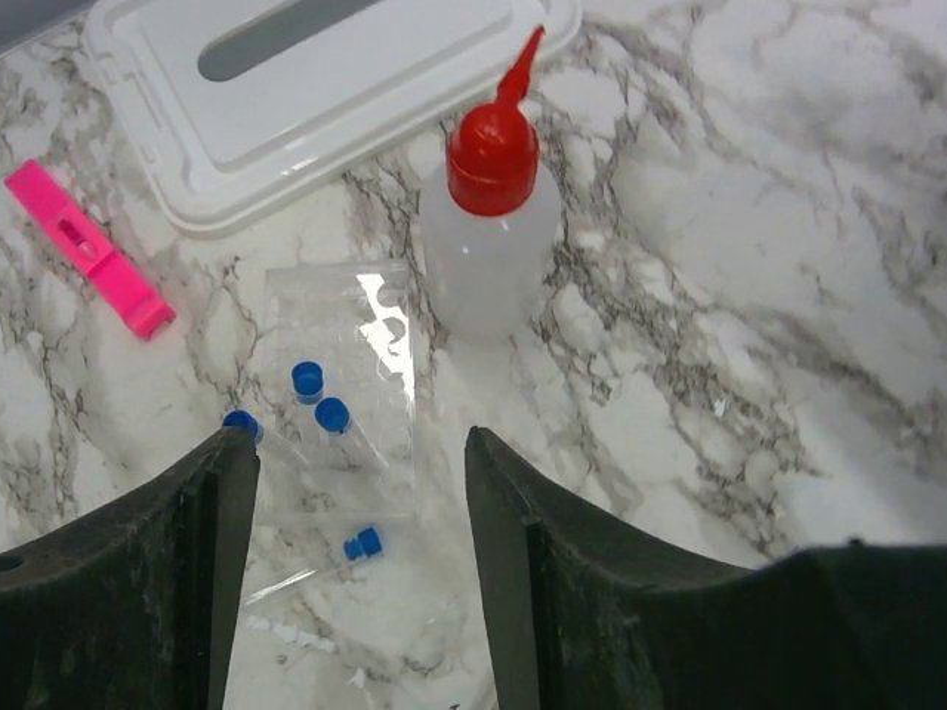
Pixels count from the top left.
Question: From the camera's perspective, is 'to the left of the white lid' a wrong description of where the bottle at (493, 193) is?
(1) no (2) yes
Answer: (2)

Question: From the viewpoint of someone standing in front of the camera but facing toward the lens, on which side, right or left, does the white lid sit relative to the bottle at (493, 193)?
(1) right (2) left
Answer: (1)

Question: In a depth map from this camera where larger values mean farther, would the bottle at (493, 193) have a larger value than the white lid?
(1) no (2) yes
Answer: (1)

